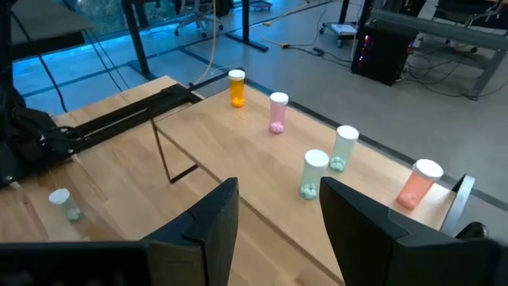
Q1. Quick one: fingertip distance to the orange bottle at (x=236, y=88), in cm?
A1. 35

